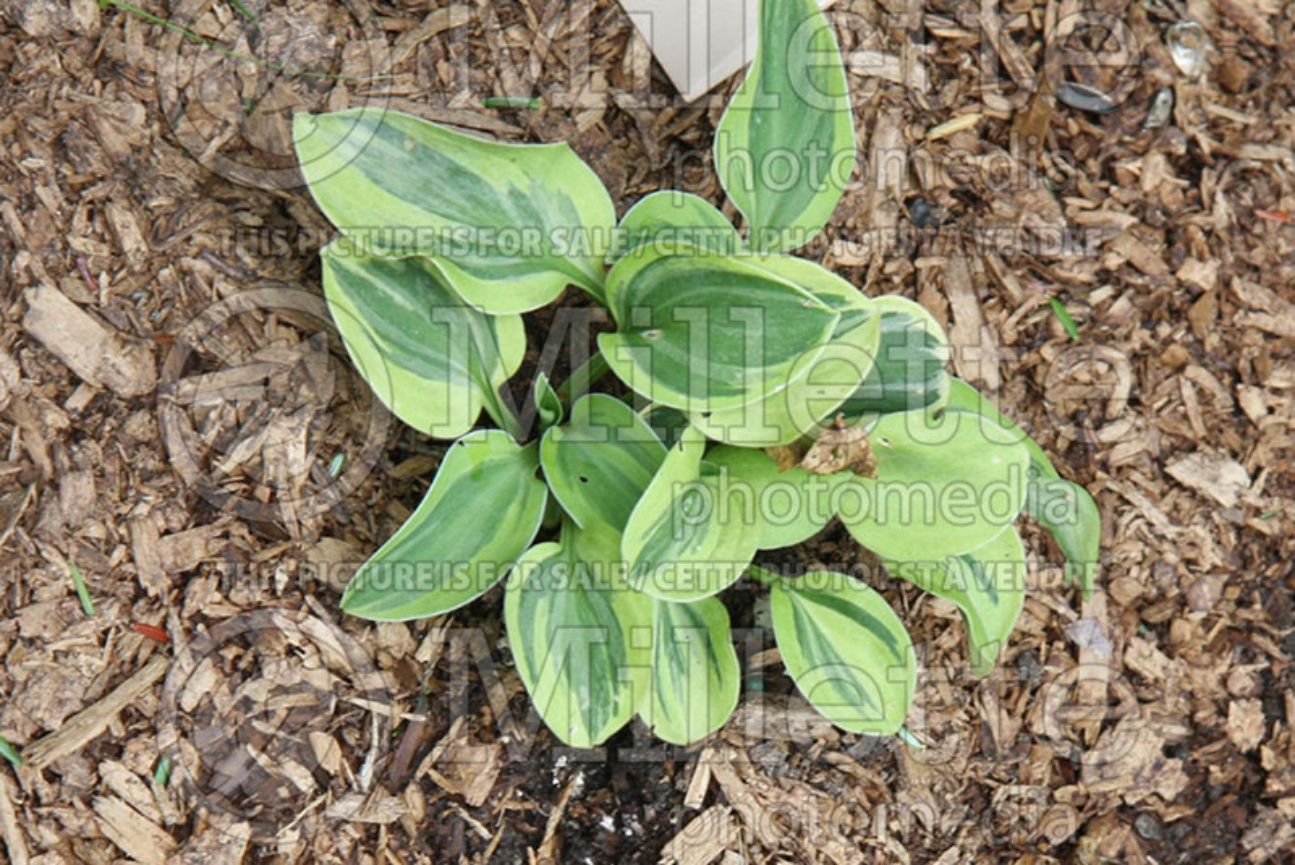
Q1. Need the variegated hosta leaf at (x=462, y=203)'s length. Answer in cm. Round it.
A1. 8

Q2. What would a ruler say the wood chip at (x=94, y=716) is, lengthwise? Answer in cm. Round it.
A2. 4

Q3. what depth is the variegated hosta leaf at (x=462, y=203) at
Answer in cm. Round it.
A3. 44

